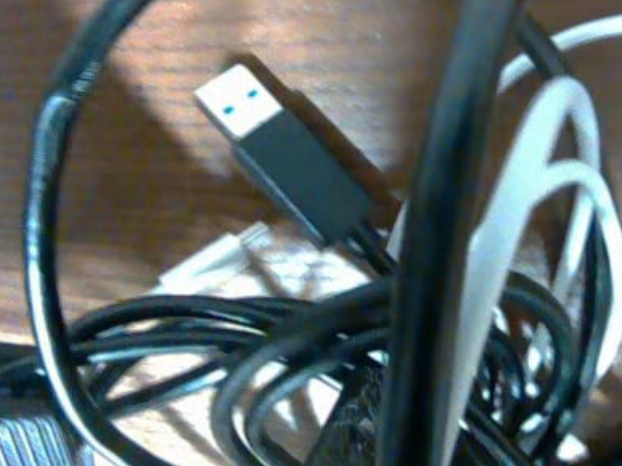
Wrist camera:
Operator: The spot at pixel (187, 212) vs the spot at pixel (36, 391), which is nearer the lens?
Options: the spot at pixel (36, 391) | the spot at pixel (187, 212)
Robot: the spot at pixel (36, 391)
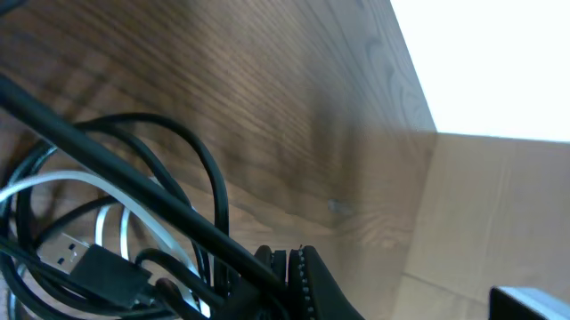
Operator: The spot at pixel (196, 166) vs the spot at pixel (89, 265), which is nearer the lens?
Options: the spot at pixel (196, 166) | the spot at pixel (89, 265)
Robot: the spot at pixel (89, 265)
